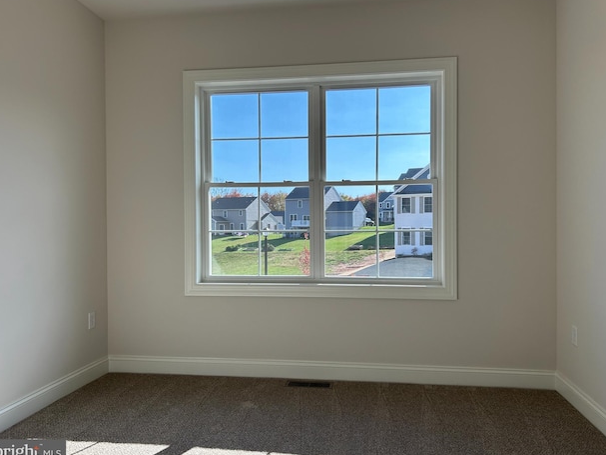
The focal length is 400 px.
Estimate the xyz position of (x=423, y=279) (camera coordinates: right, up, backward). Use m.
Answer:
(0.93, -0.40, -3.09)

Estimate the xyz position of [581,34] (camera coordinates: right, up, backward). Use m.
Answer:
(1.75, 1.21, -2.49)

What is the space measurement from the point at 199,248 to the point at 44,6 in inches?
76.8

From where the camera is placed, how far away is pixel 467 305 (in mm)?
2955

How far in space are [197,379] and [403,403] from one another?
61.4 inches

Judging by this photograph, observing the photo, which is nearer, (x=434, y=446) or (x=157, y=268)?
(x=434, y=446)

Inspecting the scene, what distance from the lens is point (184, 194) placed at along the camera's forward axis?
3.22 meters

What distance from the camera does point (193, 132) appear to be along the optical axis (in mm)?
3195

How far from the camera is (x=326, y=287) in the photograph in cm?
310

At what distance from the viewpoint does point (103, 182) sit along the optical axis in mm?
3252

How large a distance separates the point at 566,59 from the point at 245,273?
2.79 metres

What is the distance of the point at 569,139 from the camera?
2.66 m

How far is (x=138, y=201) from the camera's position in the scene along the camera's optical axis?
3.27m

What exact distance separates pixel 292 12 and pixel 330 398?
2.84 meters

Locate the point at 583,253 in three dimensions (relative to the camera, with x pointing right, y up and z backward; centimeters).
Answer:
(176, -16, -250)

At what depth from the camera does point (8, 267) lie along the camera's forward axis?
2.42 m

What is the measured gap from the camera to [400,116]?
311cm

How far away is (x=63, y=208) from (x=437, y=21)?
301cm

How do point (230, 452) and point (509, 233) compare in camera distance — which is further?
point (509, 233)

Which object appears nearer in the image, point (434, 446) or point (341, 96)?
point (434, 446)

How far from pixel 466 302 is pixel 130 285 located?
2.64m
